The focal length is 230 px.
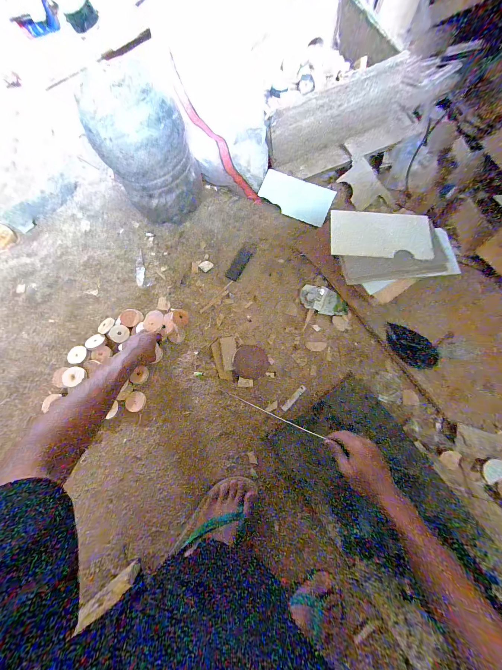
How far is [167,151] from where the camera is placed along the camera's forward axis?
577 mm

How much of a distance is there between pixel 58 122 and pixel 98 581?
1.548 m

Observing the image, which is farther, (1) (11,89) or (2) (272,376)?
(1) (11,89)

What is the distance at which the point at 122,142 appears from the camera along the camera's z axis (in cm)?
54.4

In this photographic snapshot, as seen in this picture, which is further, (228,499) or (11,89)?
(11,89)

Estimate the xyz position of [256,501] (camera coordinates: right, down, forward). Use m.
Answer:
(0.012, 0.384, 0.523)

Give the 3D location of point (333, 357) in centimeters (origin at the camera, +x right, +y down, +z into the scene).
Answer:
(22.7, 6.2, 62.7)

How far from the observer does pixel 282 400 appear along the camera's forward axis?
60.7 centimetres

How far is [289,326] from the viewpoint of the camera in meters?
0.654

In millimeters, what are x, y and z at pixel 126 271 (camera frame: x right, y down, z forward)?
(-408, -209, 745)

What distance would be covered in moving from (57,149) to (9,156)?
0.626 feet

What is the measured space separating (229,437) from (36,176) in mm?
1187

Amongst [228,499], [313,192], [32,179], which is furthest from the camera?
[32,179]

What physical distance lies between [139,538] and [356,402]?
0.581 m

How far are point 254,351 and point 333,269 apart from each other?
13.26 inches

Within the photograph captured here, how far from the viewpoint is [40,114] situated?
97.5cm

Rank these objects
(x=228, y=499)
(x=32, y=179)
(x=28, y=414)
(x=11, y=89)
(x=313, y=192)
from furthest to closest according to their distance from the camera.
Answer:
(x=11, y=89) > (x=32, y=179) > (x=313, y=192) > (x=28, y=414) > (x=228, y=499)

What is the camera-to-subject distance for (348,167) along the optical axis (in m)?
0.729

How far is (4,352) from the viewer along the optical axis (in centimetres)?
67.2

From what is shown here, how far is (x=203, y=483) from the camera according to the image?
53.5cm

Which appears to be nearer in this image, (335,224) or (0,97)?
(335,224)

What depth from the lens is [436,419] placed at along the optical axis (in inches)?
21.76

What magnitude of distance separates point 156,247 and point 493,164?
0.958 m
